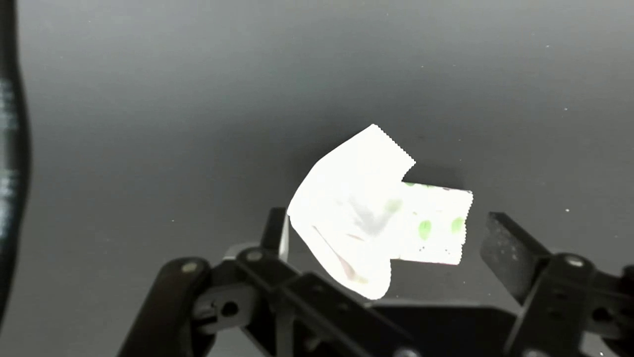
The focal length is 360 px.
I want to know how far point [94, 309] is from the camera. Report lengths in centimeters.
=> 38.4 cm
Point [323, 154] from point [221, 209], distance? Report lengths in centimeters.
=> 11.0 cm
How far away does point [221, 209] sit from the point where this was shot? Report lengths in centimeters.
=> 33.9 cm
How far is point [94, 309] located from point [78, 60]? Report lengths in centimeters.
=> 25.3 cm
